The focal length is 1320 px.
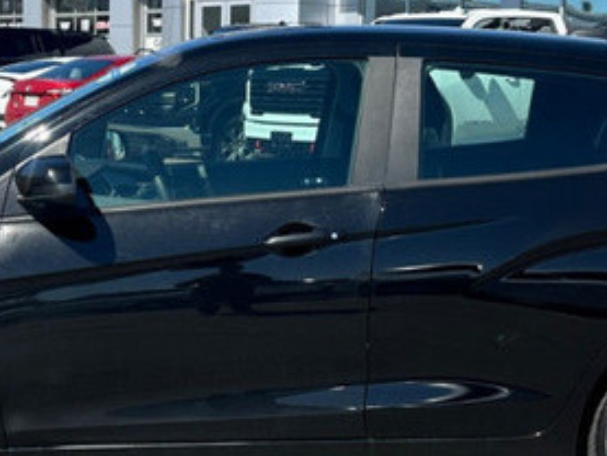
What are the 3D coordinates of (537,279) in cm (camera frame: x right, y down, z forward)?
(78, 17, 440)

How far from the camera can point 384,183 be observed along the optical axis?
4.39 meters

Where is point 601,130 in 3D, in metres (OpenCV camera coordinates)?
(1.03, -0.34, 4.58)

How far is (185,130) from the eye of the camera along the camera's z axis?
4421mm

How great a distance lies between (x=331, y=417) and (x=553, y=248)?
93 centimetres

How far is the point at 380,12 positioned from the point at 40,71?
536 inches

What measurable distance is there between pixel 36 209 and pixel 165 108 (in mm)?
555

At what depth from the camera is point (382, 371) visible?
172 inches

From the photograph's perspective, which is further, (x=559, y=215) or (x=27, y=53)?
(x=27, y=53)

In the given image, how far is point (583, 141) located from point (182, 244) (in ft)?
4.69

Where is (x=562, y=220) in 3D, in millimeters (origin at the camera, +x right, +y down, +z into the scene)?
(862, -26, 4426)

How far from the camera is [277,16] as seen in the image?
32544 mm

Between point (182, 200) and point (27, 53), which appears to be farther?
point (27, 53)

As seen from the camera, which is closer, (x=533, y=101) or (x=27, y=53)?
(x=533, y=101)

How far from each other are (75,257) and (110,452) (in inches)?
26.0

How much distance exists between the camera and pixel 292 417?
4.35 m

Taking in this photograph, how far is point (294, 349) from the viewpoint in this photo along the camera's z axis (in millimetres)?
4316

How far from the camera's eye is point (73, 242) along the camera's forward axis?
14.0ft

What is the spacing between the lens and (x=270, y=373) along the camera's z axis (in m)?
4.33

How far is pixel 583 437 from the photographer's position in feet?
15.1

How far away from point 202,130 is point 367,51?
0.63 metres
